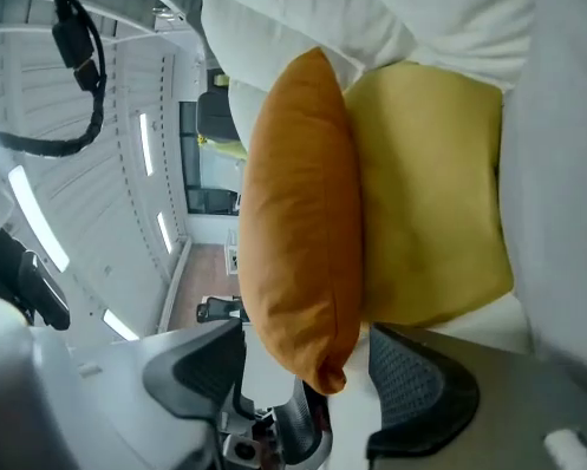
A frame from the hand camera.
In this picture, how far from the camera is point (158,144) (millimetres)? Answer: ~3651 millimetres.
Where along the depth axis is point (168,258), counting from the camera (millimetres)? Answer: ~4555 millimetres.
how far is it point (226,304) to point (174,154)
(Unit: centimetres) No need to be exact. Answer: ~448 centimetres.
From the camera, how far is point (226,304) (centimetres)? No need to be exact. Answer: ~262 centimetres.
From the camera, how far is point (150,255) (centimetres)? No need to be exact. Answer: ~382 centimetres.
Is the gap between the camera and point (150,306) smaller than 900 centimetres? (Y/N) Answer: Y.
